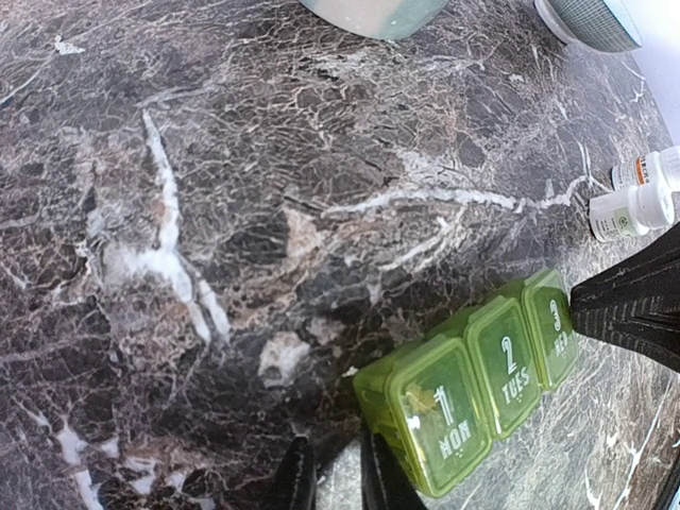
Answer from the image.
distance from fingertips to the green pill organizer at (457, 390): 0.036 m
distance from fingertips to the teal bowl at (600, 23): 0.294 m
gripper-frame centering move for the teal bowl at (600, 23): right by 0.184 m, up by 0.166 m
